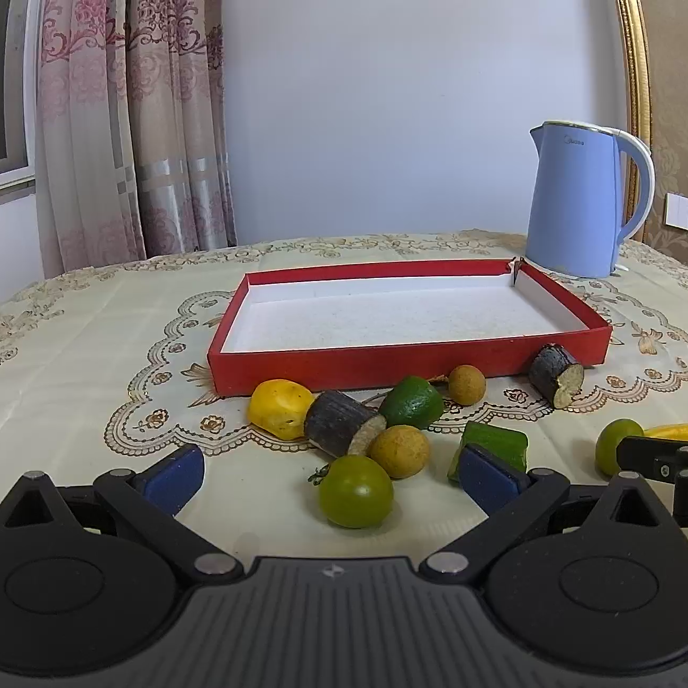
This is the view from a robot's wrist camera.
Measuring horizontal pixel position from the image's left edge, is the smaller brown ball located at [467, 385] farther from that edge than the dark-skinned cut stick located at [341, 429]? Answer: yes
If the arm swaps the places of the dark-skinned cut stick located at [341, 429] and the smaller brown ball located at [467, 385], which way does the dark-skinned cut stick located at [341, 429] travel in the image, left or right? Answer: right
